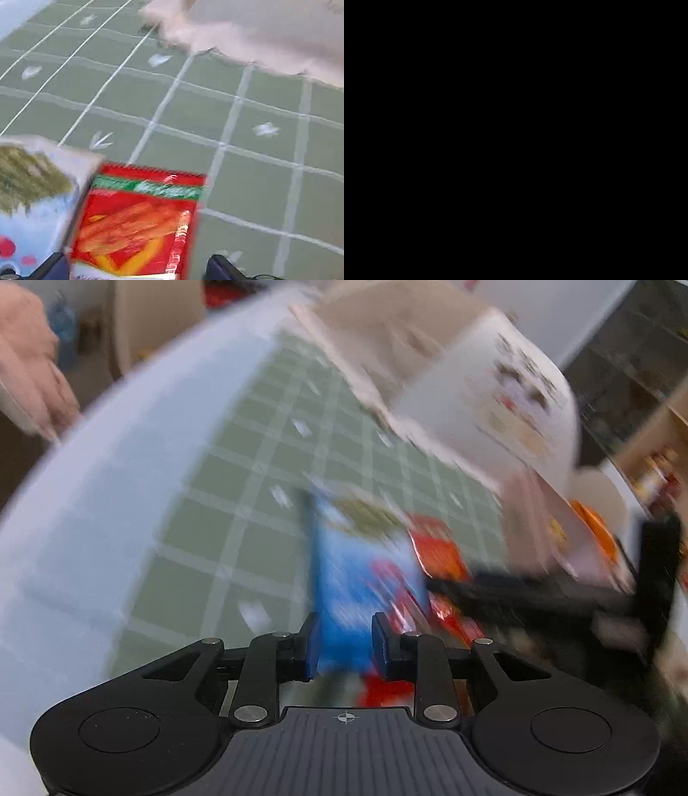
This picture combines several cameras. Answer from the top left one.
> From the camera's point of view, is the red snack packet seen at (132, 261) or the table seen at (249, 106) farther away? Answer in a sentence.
Checking the table seen at (249, 106) against the red snack packet seen at (132, 261), the farther from the camera turns out to be the table.
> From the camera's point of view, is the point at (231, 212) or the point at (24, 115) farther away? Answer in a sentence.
Checking the point at (24, 115) against the point at (231, 212), the farther from the camera turns out to be the point at (24, 115).
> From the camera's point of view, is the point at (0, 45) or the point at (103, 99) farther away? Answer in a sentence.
Checking the point at (103, 99) against the point at (0, 45), the farther from the camera turns out to be the point at (0, 45).
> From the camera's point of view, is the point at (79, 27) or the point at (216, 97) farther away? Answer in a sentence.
Checking the point at (216, 97) against the point at (79, 27), the farther from the camera turns out to be the point at (79, 27).
